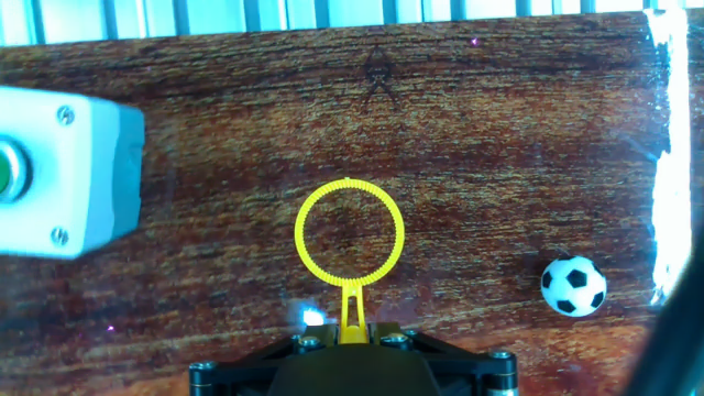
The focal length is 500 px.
distance camera to the ball:
28cm
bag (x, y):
no bag visible
